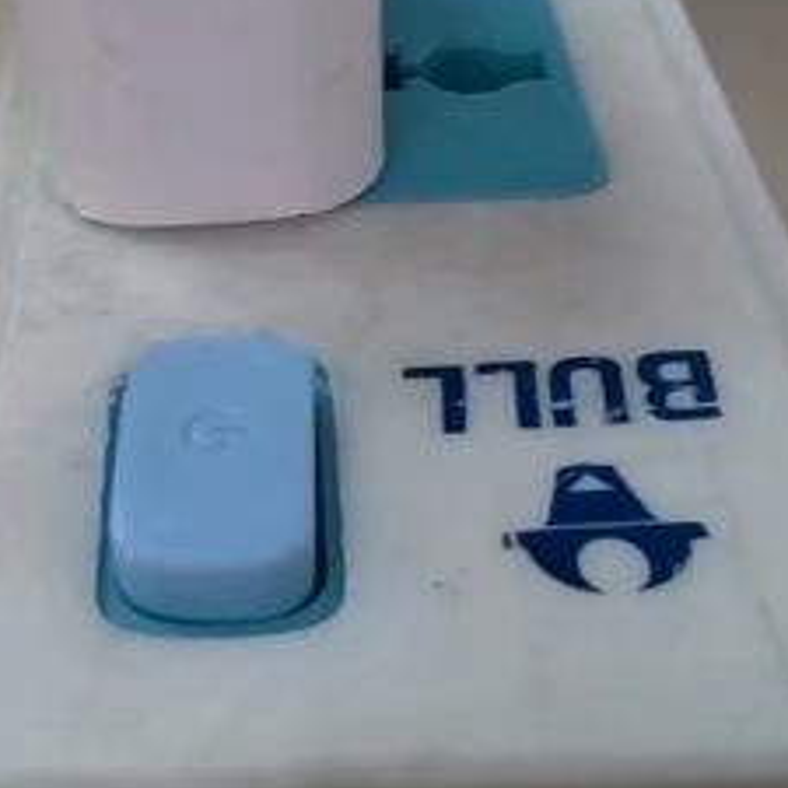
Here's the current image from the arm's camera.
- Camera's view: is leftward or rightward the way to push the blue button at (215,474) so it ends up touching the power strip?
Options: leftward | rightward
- rightward
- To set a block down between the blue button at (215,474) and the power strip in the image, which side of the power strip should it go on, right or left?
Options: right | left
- left
